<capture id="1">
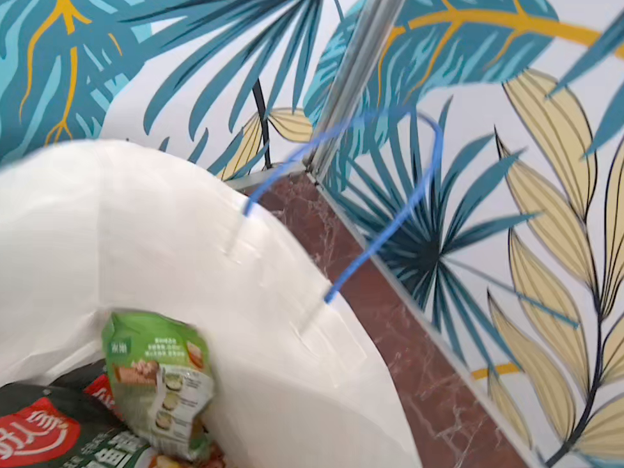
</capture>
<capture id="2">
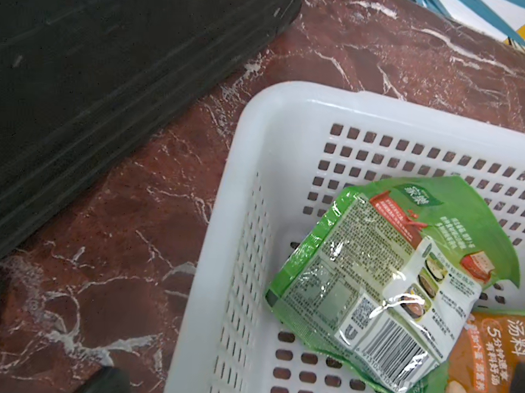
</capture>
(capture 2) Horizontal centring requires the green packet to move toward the left.
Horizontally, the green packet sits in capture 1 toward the left.
